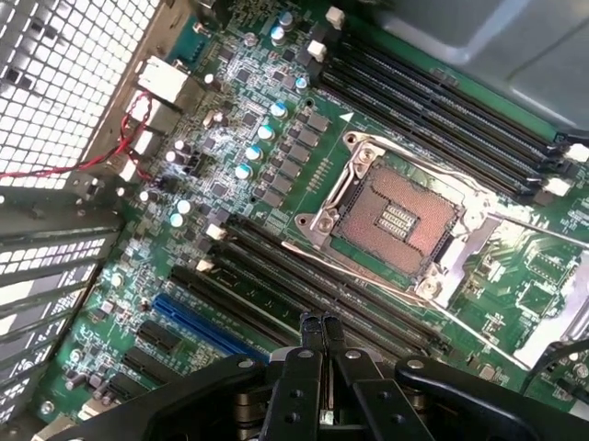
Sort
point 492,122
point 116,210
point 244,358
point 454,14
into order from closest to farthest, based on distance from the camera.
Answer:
point 244,358
point 454,14
point 492,122
point 116,210

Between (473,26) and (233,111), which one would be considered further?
(233,111)

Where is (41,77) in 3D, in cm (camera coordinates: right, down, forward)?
(-9.9, -5.8, 14.1)

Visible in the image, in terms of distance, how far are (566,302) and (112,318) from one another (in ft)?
0.810

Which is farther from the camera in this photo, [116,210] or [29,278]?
[116,210]

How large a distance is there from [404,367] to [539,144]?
0.538 feet

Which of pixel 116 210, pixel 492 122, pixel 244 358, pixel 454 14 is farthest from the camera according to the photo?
pixel 116 210

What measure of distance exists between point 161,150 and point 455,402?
0.202 m

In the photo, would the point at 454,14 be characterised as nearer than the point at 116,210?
Yes

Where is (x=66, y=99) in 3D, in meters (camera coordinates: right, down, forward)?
(-0.101, -0.056, 0.159)

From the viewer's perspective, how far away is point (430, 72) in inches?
8.06

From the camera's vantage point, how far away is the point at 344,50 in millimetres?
206

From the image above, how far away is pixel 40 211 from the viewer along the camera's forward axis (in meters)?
0.175

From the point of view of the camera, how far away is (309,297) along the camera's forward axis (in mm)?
215

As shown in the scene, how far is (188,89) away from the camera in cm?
19.9

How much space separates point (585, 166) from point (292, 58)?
0.580ft

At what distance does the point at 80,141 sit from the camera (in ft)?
0.596

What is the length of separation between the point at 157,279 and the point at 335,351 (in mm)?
147

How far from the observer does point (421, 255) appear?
8.23 inches

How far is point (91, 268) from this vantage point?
0.726 feet

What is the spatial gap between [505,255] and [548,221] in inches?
1.19

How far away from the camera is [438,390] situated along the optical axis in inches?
3.69

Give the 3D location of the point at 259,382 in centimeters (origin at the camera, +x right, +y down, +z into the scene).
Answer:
(-1.0, 4.4, 10.1)
